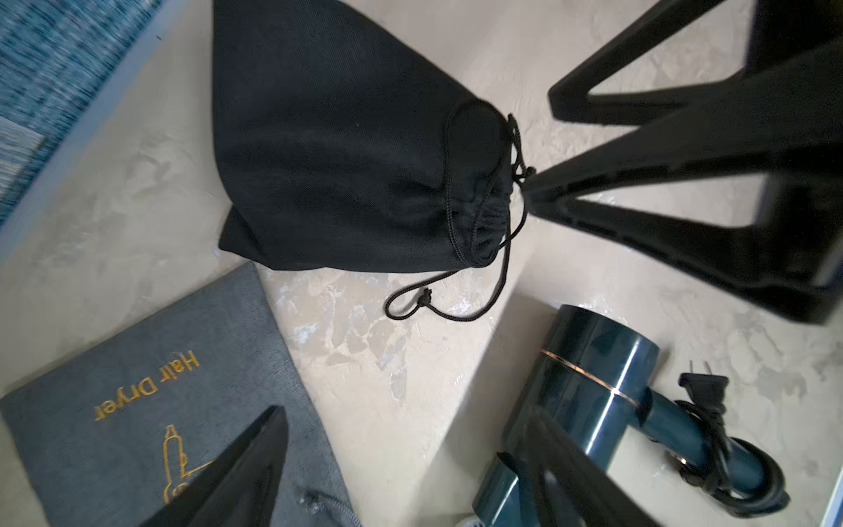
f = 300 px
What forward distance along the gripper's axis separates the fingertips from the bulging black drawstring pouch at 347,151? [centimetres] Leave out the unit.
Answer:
13
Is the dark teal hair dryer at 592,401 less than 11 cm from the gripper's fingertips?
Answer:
No.
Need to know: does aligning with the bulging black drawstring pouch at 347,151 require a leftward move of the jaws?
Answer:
Yes.
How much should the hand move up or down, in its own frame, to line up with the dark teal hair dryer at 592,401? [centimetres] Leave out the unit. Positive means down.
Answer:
8
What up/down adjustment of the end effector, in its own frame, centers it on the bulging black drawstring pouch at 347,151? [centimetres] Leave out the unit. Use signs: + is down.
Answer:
-6
